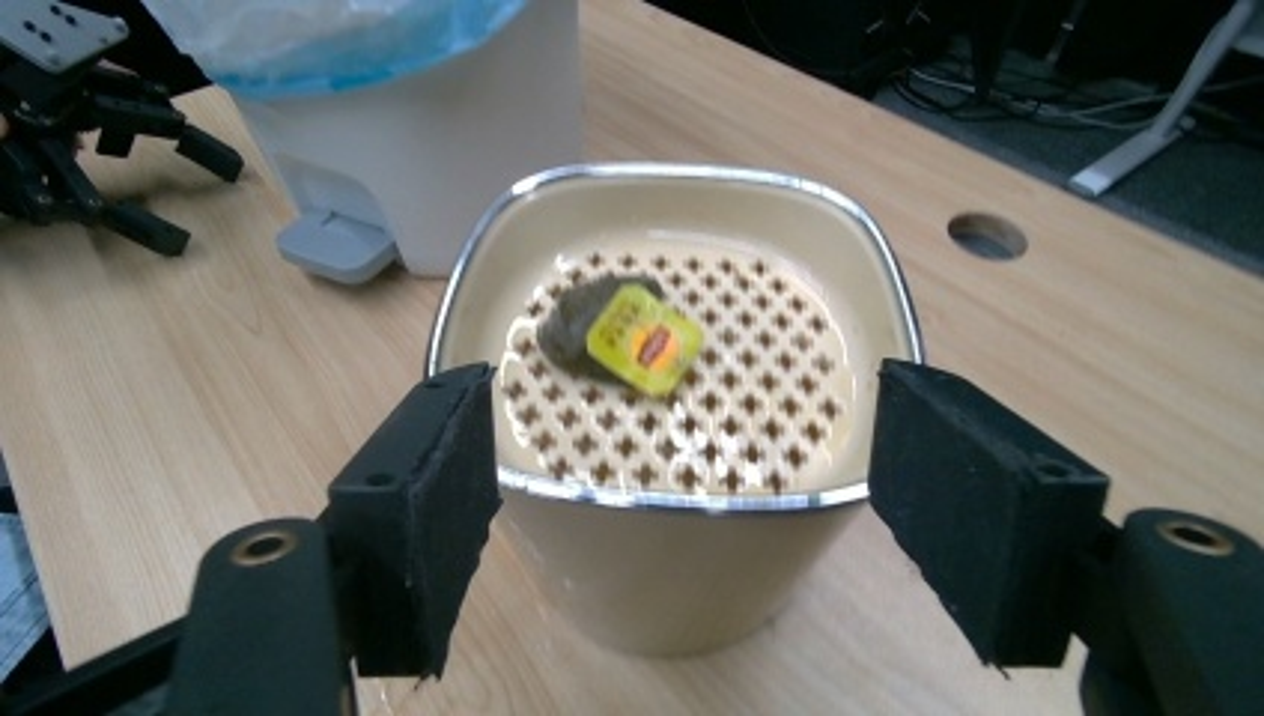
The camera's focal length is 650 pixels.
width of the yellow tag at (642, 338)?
3.2cm
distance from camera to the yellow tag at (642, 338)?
21.0cm
